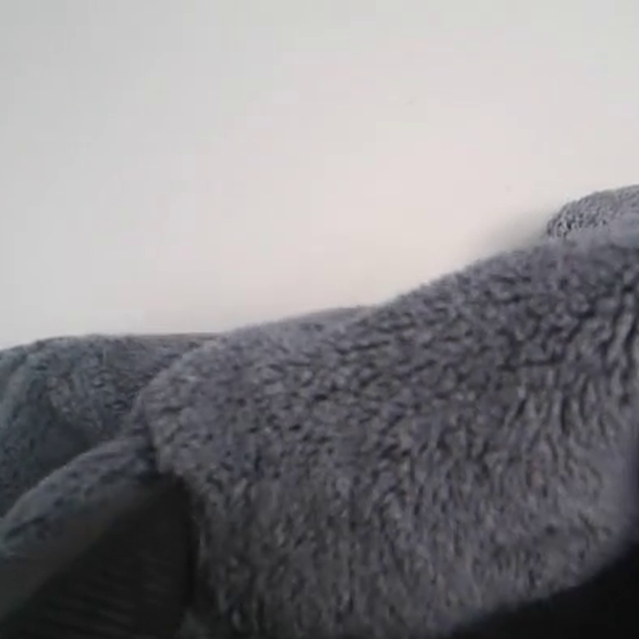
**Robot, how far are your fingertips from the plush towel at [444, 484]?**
1.3 in

